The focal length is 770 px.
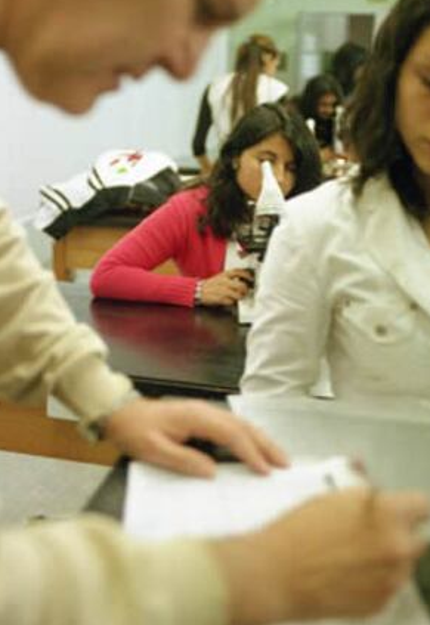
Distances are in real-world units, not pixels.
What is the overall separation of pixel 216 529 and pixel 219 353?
29.7 inches

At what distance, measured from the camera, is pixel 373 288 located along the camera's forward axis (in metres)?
0.65

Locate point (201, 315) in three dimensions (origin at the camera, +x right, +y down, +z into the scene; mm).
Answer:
(-25, 5, 1423)

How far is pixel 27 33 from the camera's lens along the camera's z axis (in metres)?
0.42

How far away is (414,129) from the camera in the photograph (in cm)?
56

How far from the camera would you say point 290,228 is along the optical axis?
2.60 feet

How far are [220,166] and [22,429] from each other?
1.89 feet

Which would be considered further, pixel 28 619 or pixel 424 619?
pixel 424 619

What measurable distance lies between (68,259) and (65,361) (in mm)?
789

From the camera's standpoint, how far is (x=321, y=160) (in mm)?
1351

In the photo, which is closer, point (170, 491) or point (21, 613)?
point (21, 613)

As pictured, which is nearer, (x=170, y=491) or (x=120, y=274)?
(x=170, y=491)

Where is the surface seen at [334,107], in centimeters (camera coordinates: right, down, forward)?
(14, -24, 91)

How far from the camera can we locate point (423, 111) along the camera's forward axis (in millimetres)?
538

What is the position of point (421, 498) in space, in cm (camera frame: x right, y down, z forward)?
(12, 11, 46)

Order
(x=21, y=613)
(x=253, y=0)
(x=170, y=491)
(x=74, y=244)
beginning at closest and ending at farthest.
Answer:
1. (x=21, y=613)
2. (x=253, y=0)
3. (x=170, y=491)
4. (x=74, y=244)

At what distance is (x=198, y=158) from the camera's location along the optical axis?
126 cm

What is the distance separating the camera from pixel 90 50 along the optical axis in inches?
16.8

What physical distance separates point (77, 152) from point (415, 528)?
1.32 feet

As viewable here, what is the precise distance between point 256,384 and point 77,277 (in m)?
0.76

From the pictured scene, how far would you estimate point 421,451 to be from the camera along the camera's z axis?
0.52 metres

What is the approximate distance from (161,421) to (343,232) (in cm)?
24

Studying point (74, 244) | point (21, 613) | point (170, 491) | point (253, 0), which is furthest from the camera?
point (74, 244)
